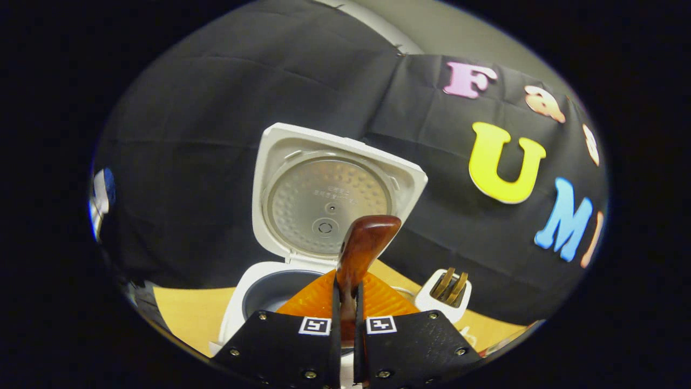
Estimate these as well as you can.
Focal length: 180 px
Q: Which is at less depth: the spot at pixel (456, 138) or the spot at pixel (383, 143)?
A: the spot at pixel (456, 138)
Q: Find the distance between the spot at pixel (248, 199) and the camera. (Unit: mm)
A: 707 mm
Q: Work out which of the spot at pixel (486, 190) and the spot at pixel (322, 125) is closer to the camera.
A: the spot at pixel (486, 190)
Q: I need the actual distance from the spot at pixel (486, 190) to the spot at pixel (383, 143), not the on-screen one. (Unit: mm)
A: 619 mm
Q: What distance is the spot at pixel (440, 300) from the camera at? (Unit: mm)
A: 278 mm
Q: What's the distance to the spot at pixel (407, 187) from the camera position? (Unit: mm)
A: 243 mm
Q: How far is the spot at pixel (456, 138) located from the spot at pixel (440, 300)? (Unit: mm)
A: 750 mm
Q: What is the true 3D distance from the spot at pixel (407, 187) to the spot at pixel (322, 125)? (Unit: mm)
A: 706 mm
